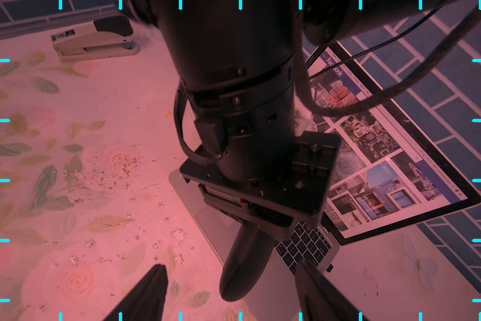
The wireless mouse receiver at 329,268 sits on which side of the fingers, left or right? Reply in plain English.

right

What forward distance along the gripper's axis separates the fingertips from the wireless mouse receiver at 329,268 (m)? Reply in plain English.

Roughly 0.17 m.

